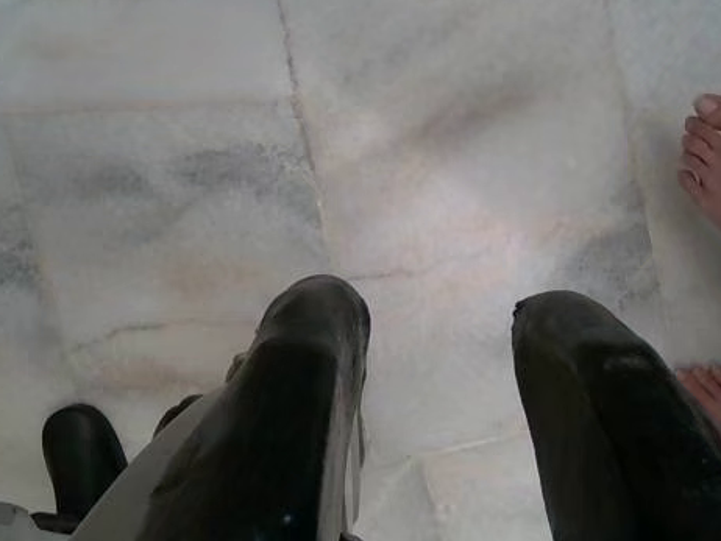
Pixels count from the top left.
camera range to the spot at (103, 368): 67.9 cm.
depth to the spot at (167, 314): 67.4 cm.
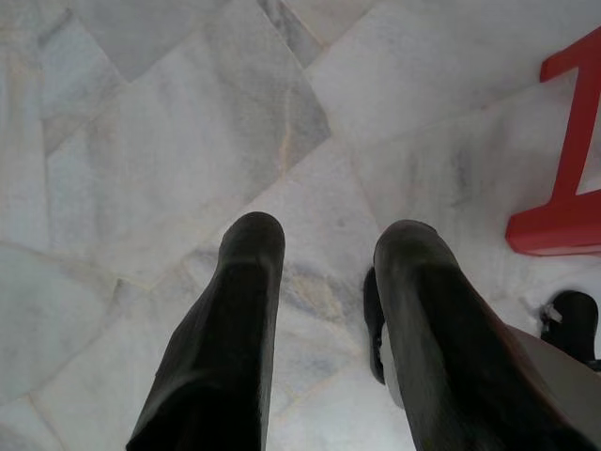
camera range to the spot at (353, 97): 68.6 cm.
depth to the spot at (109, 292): 72.7 cm.
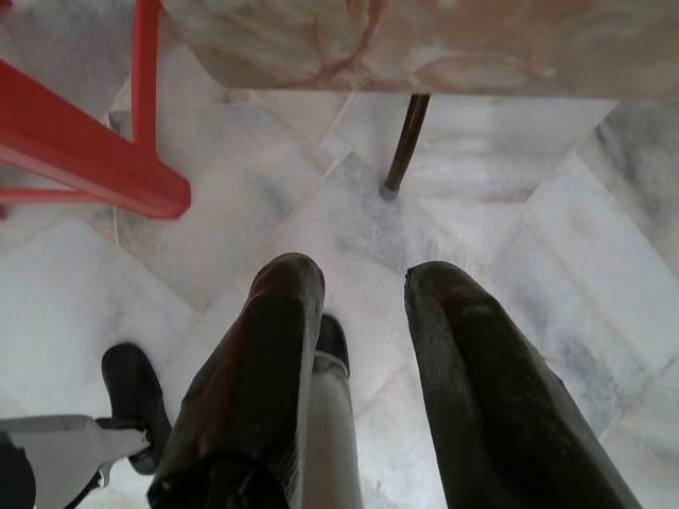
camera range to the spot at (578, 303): 66.0 cm.
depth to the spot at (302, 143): 67.3 cm.
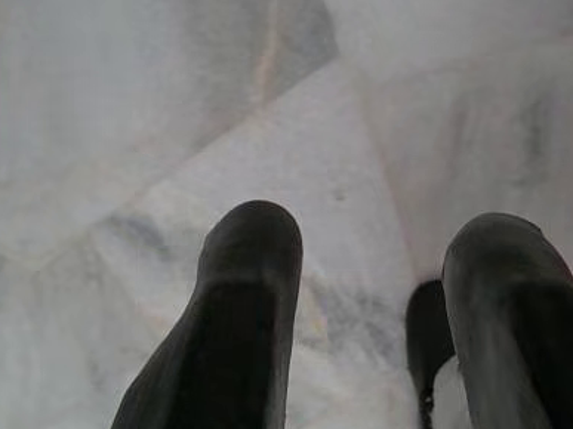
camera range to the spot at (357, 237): 66.9 cm.
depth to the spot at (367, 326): 66.2 cm.
